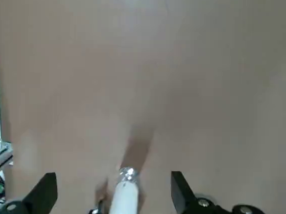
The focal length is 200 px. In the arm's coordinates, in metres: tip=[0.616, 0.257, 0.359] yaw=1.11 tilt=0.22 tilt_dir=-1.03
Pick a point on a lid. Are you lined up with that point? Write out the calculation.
Lid: at (125, 208)
Going straight down, the gripper lands at: (139, 86)
Offset right in the picture: about -0.020 m
Offset up in the picture: about -0.237 m
Picture right, in the arm's axes = (cos(yaw), sin(yaw)) = (cos(1.11), sin(1.11)) = (0.445, 0.896)
Picture up, in the arm's axes = (-sin(yaw), cos(yaw)) = (-0.896, 0.445)
Move = offset right * picture right + offset up * picture up = -0.020 * (0.445, 0.896) + (-0.237) * (-0.896, 0.445) = (0.203, -0.123) m
New position = tip + move = (0.616, 0.257) + (0.203, -0.123) = (0.819, 0.134) m
Distance to move = sqrt(0.203^2 + (-0.123)^2) = 0.237 m
Lined up (within 0.02 m)? 0.237 >= 0.02, so no
